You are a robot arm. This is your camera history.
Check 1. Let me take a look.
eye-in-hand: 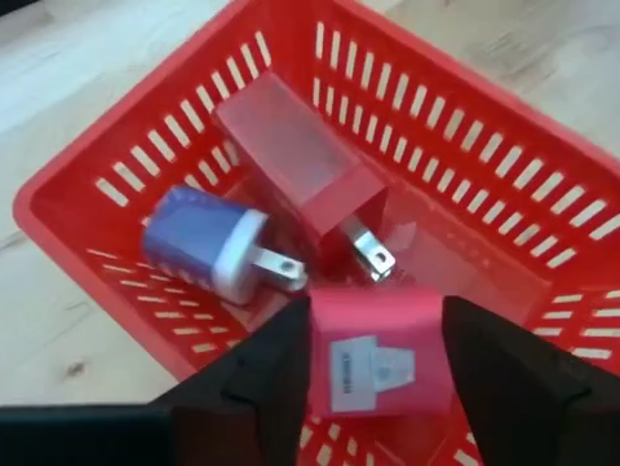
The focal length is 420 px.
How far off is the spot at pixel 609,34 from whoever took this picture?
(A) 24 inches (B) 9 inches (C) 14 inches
B

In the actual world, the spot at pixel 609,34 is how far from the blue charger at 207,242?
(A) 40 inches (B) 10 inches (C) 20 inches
B

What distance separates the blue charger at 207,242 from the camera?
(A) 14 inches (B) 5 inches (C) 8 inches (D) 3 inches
B

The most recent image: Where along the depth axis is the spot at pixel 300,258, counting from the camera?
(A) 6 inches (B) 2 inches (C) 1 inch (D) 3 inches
A

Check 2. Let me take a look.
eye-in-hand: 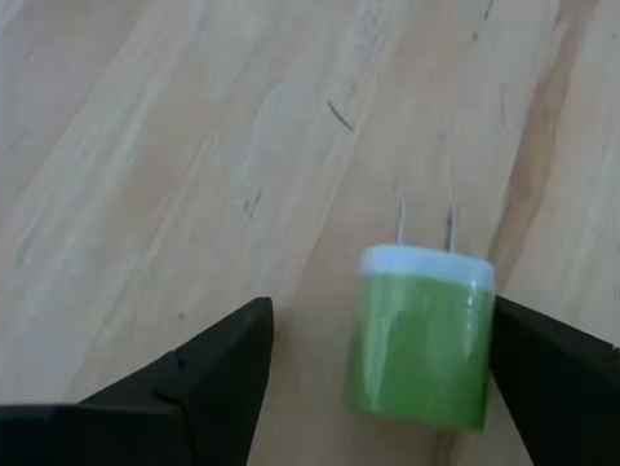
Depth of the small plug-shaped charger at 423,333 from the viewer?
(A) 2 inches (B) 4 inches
B

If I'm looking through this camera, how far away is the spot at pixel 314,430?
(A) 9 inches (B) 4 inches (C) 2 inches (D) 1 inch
B

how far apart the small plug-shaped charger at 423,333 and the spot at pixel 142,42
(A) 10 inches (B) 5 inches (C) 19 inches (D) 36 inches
B

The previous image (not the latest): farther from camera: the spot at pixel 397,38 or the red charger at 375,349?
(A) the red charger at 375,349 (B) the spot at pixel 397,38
B

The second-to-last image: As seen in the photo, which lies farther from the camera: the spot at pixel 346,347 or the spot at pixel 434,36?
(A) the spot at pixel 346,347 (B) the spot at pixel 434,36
B

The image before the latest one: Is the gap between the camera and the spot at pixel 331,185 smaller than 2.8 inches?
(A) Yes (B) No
B

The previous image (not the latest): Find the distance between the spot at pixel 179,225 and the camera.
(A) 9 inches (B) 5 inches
B

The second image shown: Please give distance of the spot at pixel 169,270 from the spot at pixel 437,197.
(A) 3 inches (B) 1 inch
A

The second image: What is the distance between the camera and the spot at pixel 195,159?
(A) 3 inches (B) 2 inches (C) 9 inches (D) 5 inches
D

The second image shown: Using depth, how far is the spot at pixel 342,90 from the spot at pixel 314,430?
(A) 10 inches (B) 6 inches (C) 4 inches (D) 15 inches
C

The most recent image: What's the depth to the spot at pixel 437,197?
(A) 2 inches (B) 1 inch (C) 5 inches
C

